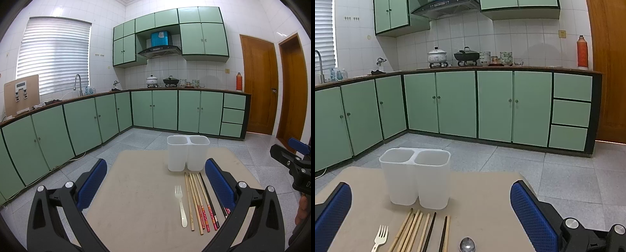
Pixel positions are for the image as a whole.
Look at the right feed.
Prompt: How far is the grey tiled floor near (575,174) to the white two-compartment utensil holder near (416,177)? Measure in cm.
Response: 147.4 cm

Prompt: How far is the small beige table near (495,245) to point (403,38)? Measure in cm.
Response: 305.9 cm

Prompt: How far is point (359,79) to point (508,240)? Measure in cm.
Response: 187.0 cm

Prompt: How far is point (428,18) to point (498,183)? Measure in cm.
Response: 255.4 cm

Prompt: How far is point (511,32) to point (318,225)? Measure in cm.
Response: 242.7 cm

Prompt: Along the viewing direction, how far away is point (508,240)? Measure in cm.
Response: 33.2 cm

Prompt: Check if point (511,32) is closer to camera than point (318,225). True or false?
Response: false

